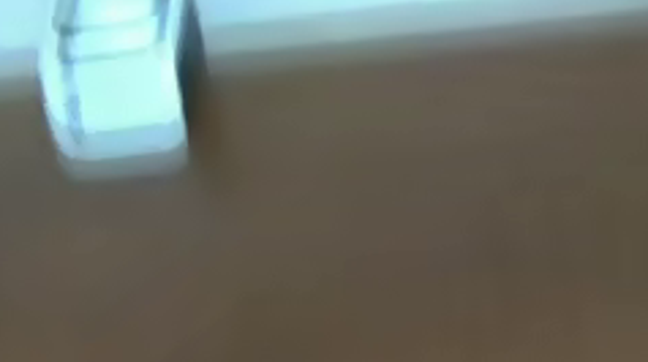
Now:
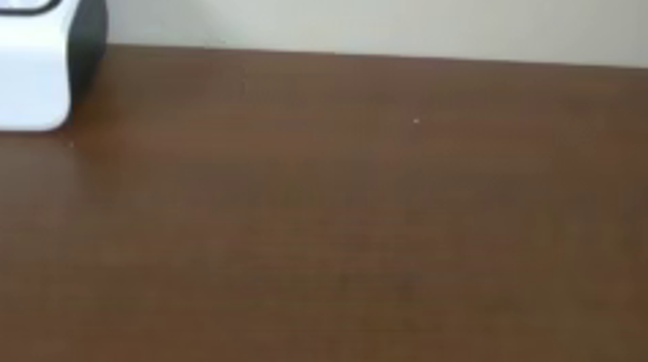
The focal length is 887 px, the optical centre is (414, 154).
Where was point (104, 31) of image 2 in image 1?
[199, 32]
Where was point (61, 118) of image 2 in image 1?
[181, 136]
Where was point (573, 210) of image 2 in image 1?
[637, 145]
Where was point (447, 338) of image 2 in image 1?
[537, 280]
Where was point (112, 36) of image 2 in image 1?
[205, 40]
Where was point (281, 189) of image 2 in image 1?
[377, 163]
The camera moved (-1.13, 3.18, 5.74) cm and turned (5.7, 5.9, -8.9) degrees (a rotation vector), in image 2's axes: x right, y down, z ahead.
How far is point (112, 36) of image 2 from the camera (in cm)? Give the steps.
In image 1: (205, 40)
Lens distortion: small
Without the rotation = (205, 40) rotated by (-5.7, -5.9, 8.9) degrees = (123, 88)
Disparity in y = 88 − 36 = 52 px
Pixels from centre = 88 − 154 = -66 px
Depth = (focal length × move down − pixels from centre × move ahead) / disparity = (887 × 3.18 − (-66) × 5.74) / 52 = (2820.66 − (-378.84)) / 52 = 3199.5 / 52 = 61.5 cm
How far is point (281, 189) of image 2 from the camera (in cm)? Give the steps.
In image 1: (377, 163)
Lens distortion: small
Without the rotation = (377, 163) rotated by (-5.7, -5.9, 8.9) degrees = (277, 239)
Disparity in y = 239 − 189 = 50 px
Pixels from centre = 239 − 154 = 85 px
Depth = (focal length × move down − pixels from centre × move ahead) / disparity = (887 × 3.18 − 85 × 5.74) / 50 = (2820.66 − 487.9) / 50 = 2332.76 / 50 = 46.7 cm
